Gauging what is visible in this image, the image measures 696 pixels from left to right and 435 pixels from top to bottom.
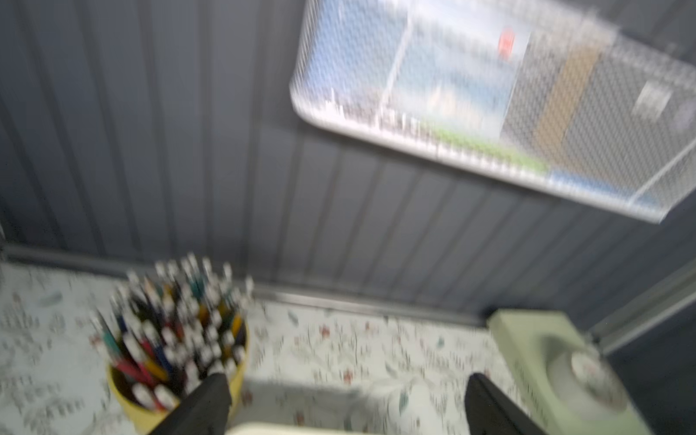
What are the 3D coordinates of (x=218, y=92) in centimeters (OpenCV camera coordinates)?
(-14.8, -13.3, 33.1)

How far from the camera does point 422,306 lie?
23.95 inches

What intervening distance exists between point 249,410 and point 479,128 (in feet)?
1.36

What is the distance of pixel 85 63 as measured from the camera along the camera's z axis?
1.013 feet

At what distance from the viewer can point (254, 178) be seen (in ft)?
1.32

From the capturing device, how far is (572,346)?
1.861ft

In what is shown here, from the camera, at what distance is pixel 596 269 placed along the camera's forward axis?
55.2 cm

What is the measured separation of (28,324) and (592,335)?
1.05 metres

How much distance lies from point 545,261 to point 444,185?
273mm

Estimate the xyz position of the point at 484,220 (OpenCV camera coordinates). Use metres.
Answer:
(0.217, 0.004, 0.468)

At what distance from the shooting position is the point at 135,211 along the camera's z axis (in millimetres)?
431

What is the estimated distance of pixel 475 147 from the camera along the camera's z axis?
10.40 inches

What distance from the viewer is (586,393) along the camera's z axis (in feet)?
1.47

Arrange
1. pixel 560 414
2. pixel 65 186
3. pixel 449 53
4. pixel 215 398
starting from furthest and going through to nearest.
1. pixel 560 414
2. pixel 65 186
3. pixel 449 53
4. pixel 215 398

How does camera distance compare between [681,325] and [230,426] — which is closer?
[230,426]

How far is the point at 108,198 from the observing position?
417mm

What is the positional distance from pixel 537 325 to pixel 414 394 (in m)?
0.31

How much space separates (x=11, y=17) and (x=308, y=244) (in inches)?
15.81

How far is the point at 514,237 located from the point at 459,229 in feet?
0.33

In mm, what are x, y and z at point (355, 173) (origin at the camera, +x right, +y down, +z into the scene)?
(11, -57, 404)

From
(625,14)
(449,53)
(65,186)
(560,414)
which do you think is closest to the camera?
(449,53)

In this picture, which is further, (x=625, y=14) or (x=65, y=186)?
(x=65, y=186)

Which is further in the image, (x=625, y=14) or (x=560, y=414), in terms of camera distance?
(x=560, y=414)
